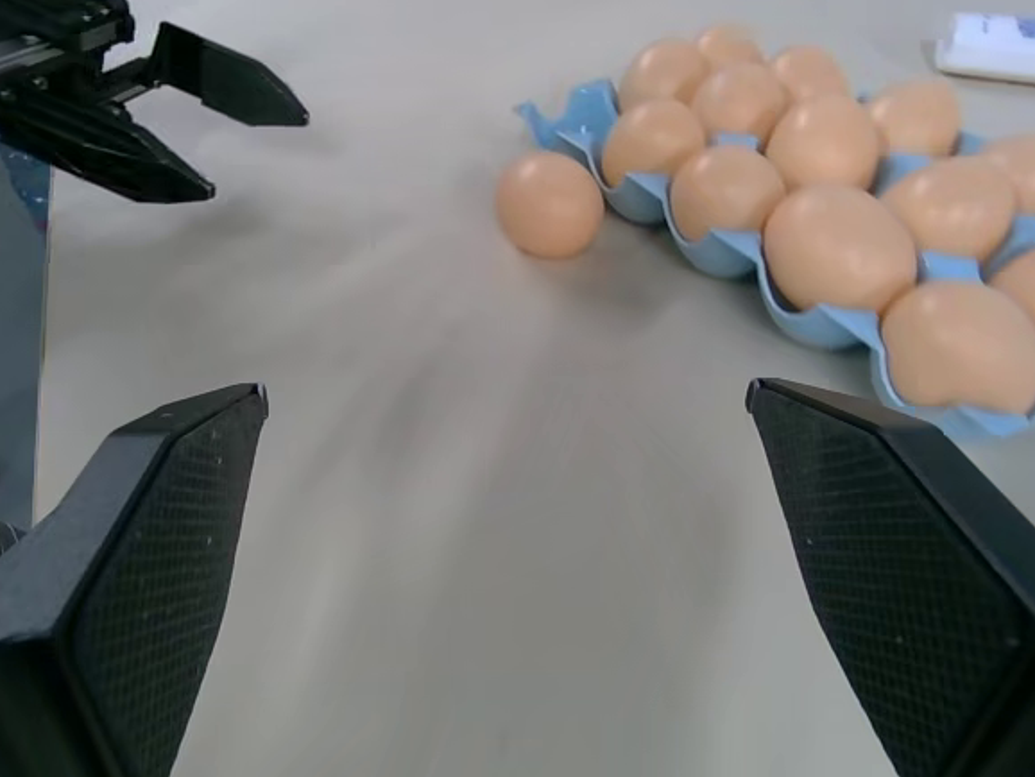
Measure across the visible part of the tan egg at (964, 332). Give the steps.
Physical size ~ 3.8 cm
Opposite edges: (959, 403), (968, 283)
Size in the image = sqrt((968 - 959)**2 + (403 - 283)**2) = 120 px
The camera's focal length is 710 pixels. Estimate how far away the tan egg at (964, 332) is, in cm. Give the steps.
Depth = focal length * physical size / size in the image = 710 * 3.8 / 120 = 22.5 cm
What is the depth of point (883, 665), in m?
0.071
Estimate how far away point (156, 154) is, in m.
0.268
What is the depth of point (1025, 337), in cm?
20.6
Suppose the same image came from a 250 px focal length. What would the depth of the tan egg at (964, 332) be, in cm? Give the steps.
Depth = focal length * physical size / size in the image = 250 * 3.8 / 120 = 7.9 cm
